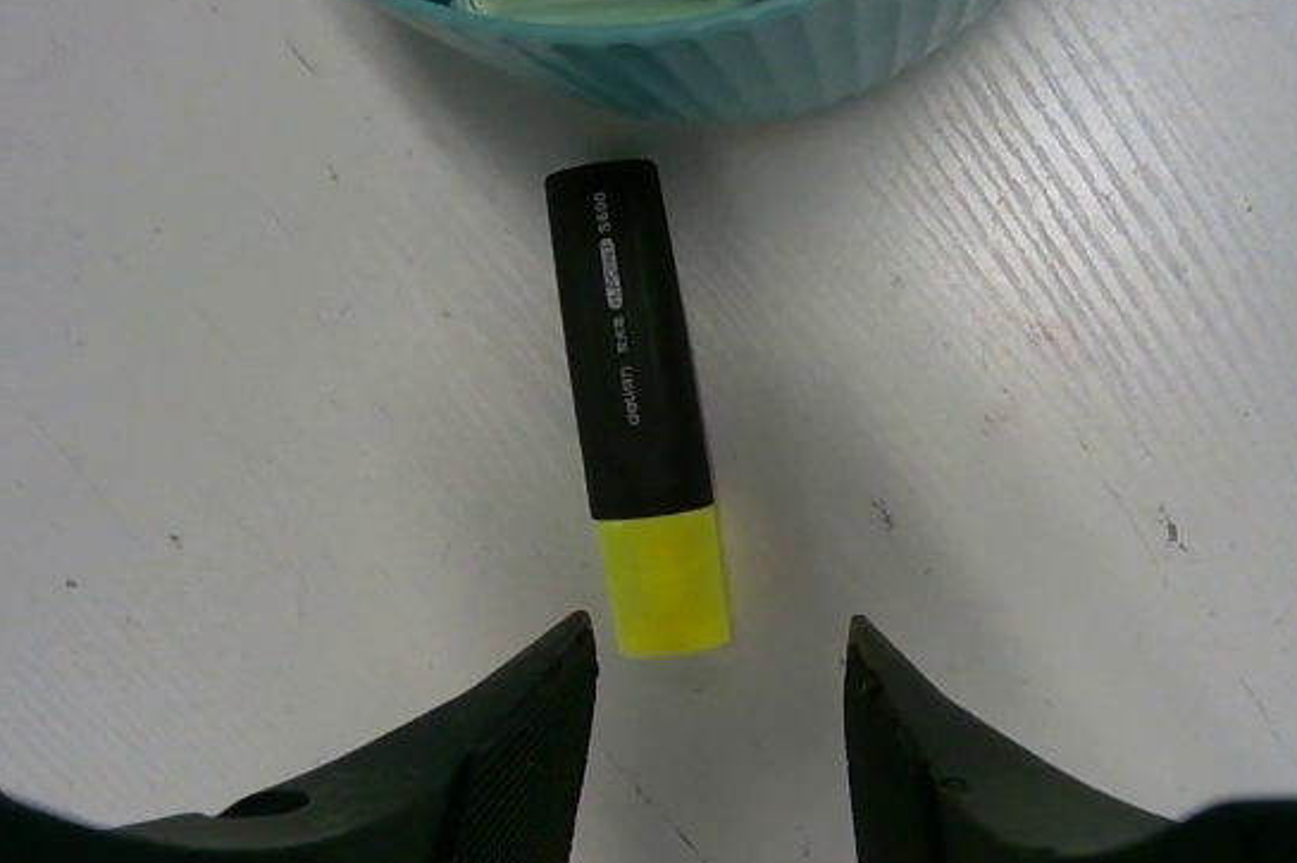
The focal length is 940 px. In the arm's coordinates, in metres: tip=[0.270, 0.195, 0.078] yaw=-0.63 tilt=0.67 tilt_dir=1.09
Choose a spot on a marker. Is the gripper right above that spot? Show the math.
Marker: at (616, 265)
Where the gripper would land: (766, 536)
Gap right in the image ≈ -0.030 m
Gap up in the image ≈ 0.060 m
Image right, in the arm's axes = (cos(yaw), sin(yaw)) = (cos(-0.63), sin(-0.63)) = (0.808, -0.589)
Image up, in the arm's axes = (-sin(yaw), cos(yaw)) = (0.589, 0.808)
Move = gap right × image right + gap up × image up = -0.030 × (0.808, -0.589) + 0.060 × (0.589, 0.808) = (0.011, 0.066) m
New position = tip + move = (0.270, 0.195) + (0.011, 0.066) = (0.281, 0.261) m
Length of the move = √(0.011² + 0.066²) = 0.067 m
Lined up (within 0.02 m)? 0.067 ≥ 0.02, so no
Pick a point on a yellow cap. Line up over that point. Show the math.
Yellow cap: at (663, 566)
Where the gripper would land: (766, 536)
Gap right in the image ≈ -0.021 m
Gap up in the image ≈ -0.004 m
Image right, in the arm's axes = (cos(yaw), sin(yaw)) = (cos(-0.63), sin(-0.63)) = (0.808, -0.589)
Image up, in the arm's axes = (-sin(yaw), cos(yaw)) = (0.589, 0.808)
Move = gap right × image right + gap up × image up = -0.021 × (0.808, -0.589) + (-0.004) × (0.589, 0.808) = (-0.019, 0.009) m
New position = tip + move = (0.270, 0.195) + (-0.019, 0.009) = (0.251, 0.204) m
Length of the move = √((-0.019)² + 0.009²) = 0.021 m
Lined up already (within 0.02 m)? 0.021 ≥ 0.02, so no
